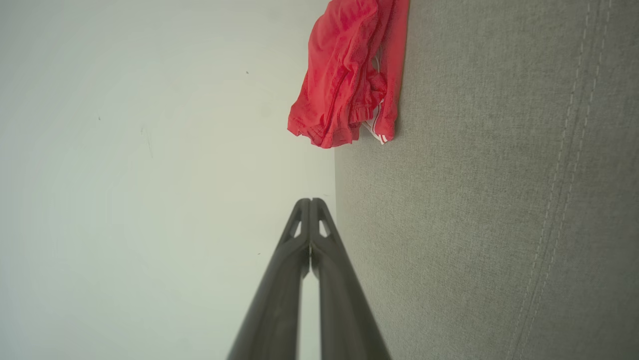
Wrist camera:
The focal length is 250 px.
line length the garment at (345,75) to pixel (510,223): 17.5 centimeters.
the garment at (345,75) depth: 22.7 centimeters.
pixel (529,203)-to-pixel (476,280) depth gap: 3.7 centimeters.
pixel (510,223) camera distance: 16.1 centimeters.
